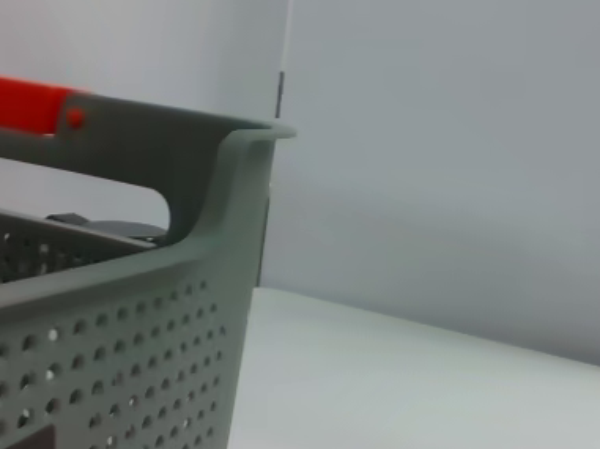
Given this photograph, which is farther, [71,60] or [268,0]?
[268,0]

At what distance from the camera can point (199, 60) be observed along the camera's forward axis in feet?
2.575

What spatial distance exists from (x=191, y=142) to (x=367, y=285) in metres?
0.501

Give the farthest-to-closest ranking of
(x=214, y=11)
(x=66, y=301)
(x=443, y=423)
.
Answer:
(x=214, y=11)
(x=443, y=423)
(x=66, y=301)

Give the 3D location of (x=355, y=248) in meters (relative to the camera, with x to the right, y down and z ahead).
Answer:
(0.051, 0.022, 0.892)

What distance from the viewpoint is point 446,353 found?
0.772 m

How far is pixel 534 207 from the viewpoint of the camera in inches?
32.61

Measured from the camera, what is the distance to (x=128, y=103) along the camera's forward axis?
42.9cm

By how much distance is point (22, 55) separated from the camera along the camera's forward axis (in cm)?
60.5

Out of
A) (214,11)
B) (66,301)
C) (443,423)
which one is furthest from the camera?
(214,11)

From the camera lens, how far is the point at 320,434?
573mm

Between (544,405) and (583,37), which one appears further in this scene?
(583,37)

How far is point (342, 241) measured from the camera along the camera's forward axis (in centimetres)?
89.6

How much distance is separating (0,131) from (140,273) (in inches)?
8.36

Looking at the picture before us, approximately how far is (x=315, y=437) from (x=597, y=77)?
41.3 cm

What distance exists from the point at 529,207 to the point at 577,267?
6.5 centimetres

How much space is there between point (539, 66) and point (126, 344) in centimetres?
60.8

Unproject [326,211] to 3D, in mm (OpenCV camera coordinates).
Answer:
(25, -12, 897)

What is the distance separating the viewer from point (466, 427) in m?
0.614

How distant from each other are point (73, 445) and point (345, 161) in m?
0.634

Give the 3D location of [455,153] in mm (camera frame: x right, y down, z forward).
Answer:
(138, -63, 848)

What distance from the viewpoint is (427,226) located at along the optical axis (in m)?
0.864

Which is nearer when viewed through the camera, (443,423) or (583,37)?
(443,423)
